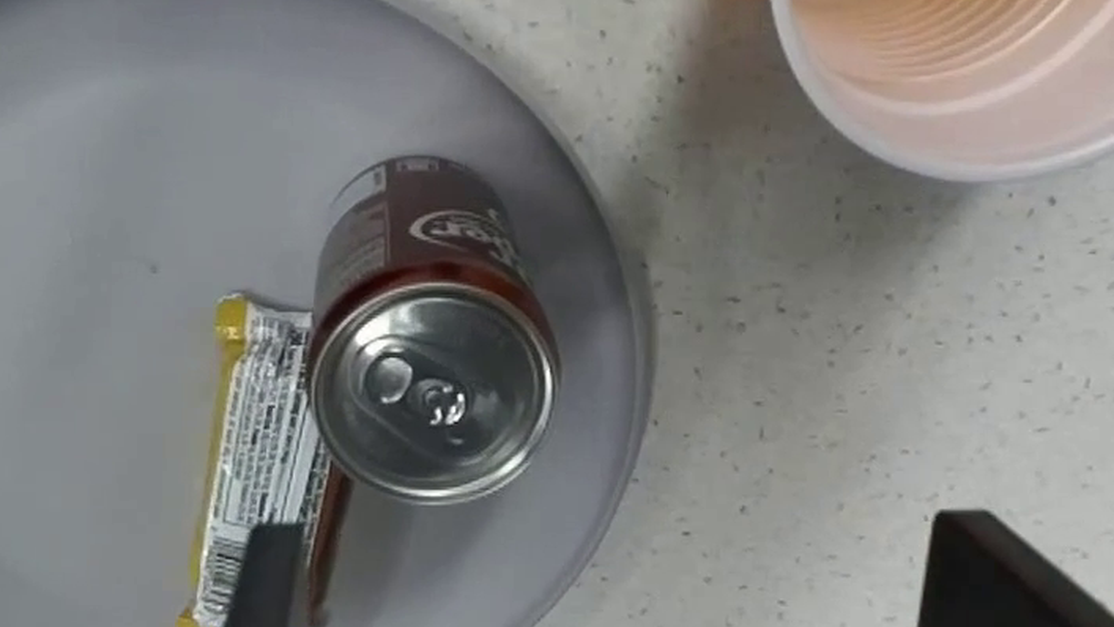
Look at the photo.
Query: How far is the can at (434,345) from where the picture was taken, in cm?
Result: About 24.3 centimetres.
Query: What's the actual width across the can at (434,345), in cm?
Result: About 5.0 centimetres.
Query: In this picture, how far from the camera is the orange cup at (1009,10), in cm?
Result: About 25.6 centimetres.
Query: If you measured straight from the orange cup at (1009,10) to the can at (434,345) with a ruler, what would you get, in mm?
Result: About 150 millimetres.
